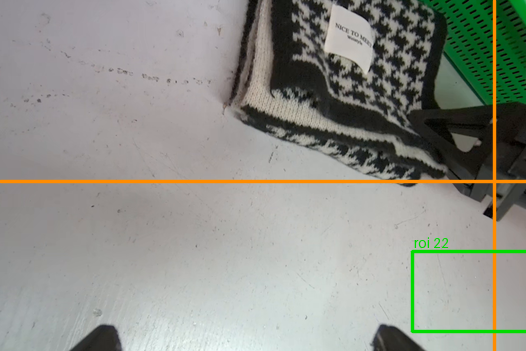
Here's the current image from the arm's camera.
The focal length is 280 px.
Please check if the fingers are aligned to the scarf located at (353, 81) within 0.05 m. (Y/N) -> N
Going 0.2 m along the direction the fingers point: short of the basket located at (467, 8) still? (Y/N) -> Y
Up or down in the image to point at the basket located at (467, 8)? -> up
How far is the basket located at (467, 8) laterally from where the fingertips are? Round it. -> 0.25 m to the right
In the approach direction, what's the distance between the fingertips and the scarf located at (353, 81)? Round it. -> 0.18 m
